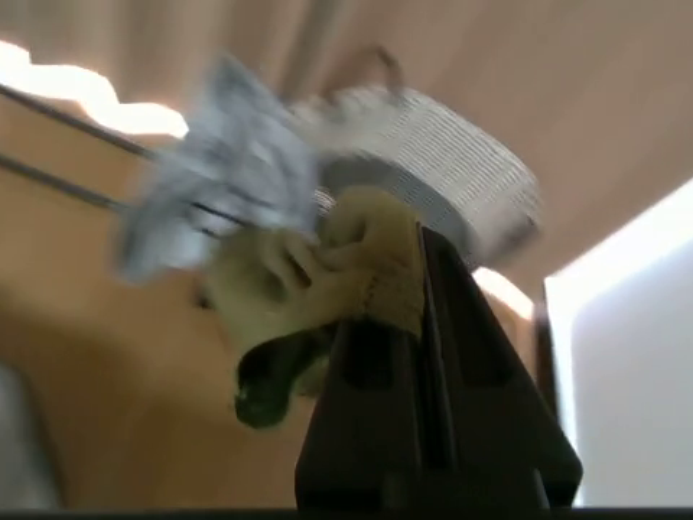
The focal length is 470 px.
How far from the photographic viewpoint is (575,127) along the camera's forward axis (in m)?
0.884

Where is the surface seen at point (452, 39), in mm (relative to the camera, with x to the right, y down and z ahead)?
(187, -383, 807)

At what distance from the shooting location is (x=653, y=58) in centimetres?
75.6

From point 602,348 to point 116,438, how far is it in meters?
0.978

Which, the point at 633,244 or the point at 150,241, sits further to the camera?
the point at 633,244

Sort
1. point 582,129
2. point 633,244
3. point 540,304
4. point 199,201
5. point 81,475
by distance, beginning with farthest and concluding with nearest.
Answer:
point 540,304 → point 633,244 → point 582,129 → point 81,475 → point 199,201

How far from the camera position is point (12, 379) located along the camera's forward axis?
521 mm

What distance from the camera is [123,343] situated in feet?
2.710

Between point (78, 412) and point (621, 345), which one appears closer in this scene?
point (78, 412)

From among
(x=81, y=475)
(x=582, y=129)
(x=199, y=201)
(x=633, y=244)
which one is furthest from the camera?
(x=633, y=244)

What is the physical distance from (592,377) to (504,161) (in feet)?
1.827

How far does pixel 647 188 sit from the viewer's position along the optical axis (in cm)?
95.0

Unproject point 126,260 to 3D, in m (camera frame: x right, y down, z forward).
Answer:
(-0.230, 0.001, 0.509)

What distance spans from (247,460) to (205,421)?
0.316ft

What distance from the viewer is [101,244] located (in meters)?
0.909

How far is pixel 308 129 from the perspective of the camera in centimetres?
66.5

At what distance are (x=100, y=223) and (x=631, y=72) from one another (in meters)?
1.007

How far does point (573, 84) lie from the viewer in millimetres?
820

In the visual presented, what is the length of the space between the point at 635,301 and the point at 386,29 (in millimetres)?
765

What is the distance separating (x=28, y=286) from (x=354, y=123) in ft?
2.005

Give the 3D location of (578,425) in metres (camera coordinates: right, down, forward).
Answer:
(0.513, 0.365, 1.003)

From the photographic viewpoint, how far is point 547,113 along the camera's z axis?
2.872 feet

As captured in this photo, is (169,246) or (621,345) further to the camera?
(621,345)
